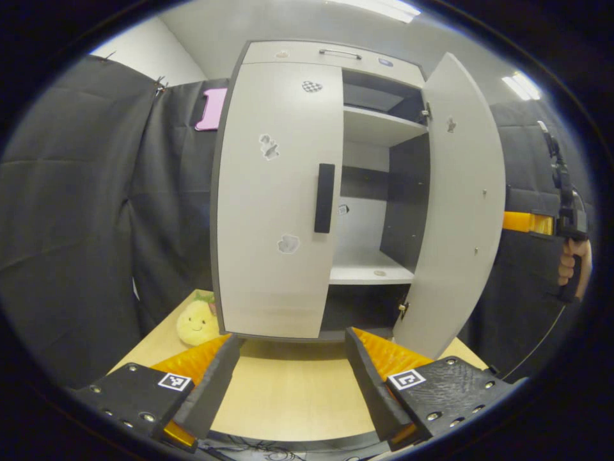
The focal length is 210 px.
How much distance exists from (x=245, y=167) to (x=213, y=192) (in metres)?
0.093

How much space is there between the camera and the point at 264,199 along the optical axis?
41.4cm

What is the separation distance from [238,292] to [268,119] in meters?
0.462

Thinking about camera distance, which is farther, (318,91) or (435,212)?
(435,212)

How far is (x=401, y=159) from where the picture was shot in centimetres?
59.9

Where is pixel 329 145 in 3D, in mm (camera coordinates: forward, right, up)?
(401, 52, 205)

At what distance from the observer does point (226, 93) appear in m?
0.352

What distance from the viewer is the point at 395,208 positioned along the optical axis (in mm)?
662

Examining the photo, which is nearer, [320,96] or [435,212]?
[320,96]

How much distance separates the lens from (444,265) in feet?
1.258

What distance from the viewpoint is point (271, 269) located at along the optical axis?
17.61 inches

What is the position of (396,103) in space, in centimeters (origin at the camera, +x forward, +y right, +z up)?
(55.3, 34.0, 52.2)

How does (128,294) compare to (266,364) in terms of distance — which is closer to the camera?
(266,364)

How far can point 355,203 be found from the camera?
72.3 cm

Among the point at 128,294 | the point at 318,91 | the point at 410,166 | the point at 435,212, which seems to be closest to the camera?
the point at 318,91

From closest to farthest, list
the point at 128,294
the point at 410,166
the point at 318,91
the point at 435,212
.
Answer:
the point at 318,91
the point at 435,212
the point at 410,166
the point at 128,294

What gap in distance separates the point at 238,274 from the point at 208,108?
96.3 cm

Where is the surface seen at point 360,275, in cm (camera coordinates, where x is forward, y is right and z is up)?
(51.5, 14.3, -13.4)

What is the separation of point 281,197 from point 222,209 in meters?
0.131

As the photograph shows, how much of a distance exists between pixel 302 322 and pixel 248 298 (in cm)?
16.0

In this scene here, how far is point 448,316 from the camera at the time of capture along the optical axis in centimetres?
33.0

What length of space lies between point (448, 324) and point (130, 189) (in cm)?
134.5

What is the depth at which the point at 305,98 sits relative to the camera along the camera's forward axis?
0.372m
